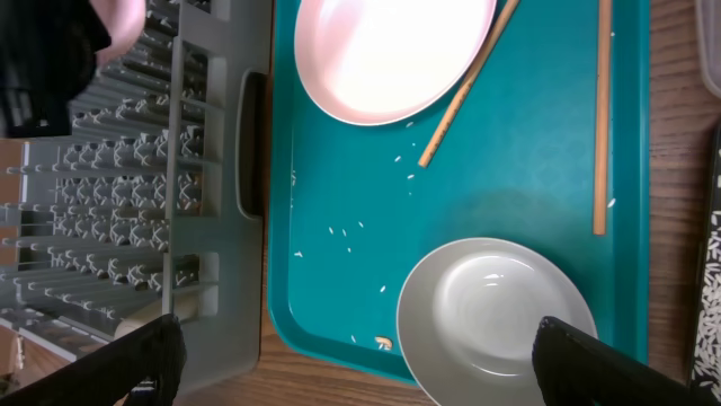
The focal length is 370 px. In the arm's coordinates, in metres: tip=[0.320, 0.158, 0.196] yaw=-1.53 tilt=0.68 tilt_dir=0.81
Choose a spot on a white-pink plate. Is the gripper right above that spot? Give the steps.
White-pink plate: pixel (386, 51)
Where the gripper would land: (491, 260)
Gap right in the picture ≈ -0.086 m
Gap up in the picture ≈ 0.176 m
Picture right, in the arm's axes = (cos(yaw), sin(yaw)) = (cos(-1.53), sin(-1.53)) = (0.041, -0.999)
Picture up, in the arm's axes = (-sin(yaw), cos(yaw)) = (0.999, 0.041)
Move = gap right · picture right + gap up · picture up = -0.086 · (0.041, -0.999) + 0.176 · (0.999, 0.041) = (0.172, 0.093) m
Target = tip + move = (0.320, 0.158) + (0.172, 0.093) = (0.492, 0.251) m
Distance to move = √(0.172² + 0.093²) = 0.196 m
Lined up (within 0.02 m)? 0.196 ≥ 0.02, so no
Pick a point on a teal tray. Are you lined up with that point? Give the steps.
Teal tray: pixel (504, 185)
Where the gripper would land: (491, 260)
Gap right in the picture ≈ 0.008 m
Gap up in the picture ≈ 0.055 m
Picture right, in the arm's axes = (cos(yaw), sin(yaw)) = (cos(-1.53), sin(-1.53)) = (0.041, -0.999)
Picture up, in the arm's axes = (-sin(yaw), cos(yaw)) = (0.999, 0.041)
Move = gap right · picture right + gap up · picture up = 0.008 · (0.041, -0.999) + 0.055 · (0.999, 0.041) = (0.055, -0.006) m
Target = tip + move = (0.320, 0.158) + (0.055, -0.006) = (0.375, 0.152) m
Distance to move = √(0.055² + (-0.006)²) = 0.055 m
Lined up (within 0.02 m)? 0.055 ≥ 0.02, so no
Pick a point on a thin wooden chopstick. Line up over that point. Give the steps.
Thin wooden chopstick: pixel (466, 84)
Where the gripper would land: (491, 260)
Gap right in the picture ≈ -0.018 m
Gap up in the picture ≈ 0.133 m
Picture right, in the arm's axes = (cos(yaw), sin(yaw)) = (cos(-1.53), sin(-1.53)) = (0.041, -0.999)
Picture up, in the arm's axes = (-sin(yaw), cos(yaw)) = (0.999, 0.041)
Move = gap right · picture right + gap up · picture up = -0.018 · (0.041, -0.999) + 0.133 · (0.999, 0.041) = (0.132, 0.023) m
Target = tip + move = (0.320, 0.158) + (0.132, 0.023) = (0.452, 0.181) m
Distance to move = √(0.132² + 0.023²) = 0.134 m
Lined up before moving (within 0.02 m)? 0.134 ≥ 0.02, so no
